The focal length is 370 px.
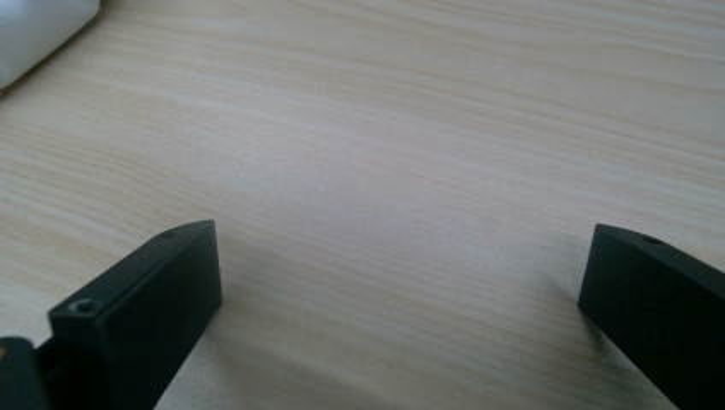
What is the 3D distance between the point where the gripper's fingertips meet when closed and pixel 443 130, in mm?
38

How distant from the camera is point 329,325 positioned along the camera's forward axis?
9.4 cm

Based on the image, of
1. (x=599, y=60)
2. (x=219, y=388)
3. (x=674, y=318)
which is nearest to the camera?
(x=674, y=318)

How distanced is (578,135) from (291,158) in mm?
92

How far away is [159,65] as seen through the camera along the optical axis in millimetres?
135

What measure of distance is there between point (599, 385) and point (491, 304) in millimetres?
30

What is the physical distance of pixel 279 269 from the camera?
101 mm

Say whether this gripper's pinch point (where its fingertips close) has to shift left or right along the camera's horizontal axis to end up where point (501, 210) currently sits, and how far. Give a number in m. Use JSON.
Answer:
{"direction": "right", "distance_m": 0.032}

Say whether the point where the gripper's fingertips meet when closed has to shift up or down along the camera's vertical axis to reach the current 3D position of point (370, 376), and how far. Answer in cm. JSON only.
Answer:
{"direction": "down", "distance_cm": 3.3}

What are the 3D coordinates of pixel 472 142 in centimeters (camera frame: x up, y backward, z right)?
(2.0, -11.8, 3.6)

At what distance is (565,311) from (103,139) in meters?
0.148

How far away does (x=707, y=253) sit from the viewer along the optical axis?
0.101 meters

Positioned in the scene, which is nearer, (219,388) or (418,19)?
(219,388)

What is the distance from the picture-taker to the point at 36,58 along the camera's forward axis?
0.439 ft

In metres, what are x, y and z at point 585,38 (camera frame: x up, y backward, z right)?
(0.063, -0.138, 0.084)

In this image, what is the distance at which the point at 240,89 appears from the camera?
0.425 ft

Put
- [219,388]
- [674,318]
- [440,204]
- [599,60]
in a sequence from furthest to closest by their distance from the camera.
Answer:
[599,60], [440,204], [219,388], [674,318]

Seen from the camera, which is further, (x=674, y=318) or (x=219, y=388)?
(x=219, y=388)

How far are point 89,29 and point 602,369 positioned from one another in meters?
0.206

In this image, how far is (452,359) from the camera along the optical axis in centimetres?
9.0

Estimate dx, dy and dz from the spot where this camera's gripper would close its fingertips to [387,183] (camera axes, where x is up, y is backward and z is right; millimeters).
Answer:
(15, 0, -1)

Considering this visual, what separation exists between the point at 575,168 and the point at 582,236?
2.3 centimetres

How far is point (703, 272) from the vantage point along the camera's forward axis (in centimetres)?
6.1

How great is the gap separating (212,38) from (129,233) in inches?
3.18

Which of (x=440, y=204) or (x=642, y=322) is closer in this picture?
(x=642, y=322)

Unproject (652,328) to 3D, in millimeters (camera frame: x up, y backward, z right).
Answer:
(-22, -66, 52)

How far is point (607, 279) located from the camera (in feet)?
0.250
